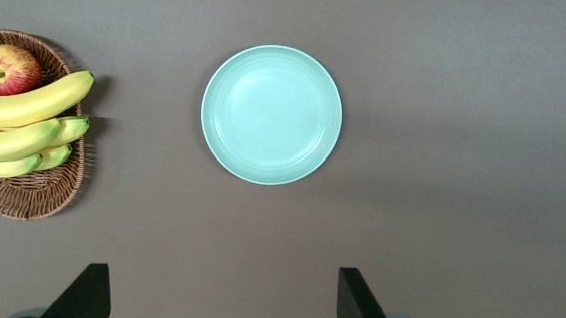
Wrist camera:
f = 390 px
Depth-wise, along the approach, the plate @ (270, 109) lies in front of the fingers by 419 mm.
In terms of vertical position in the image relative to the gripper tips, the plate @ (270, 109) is further up.
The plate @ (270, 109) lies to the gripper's right.
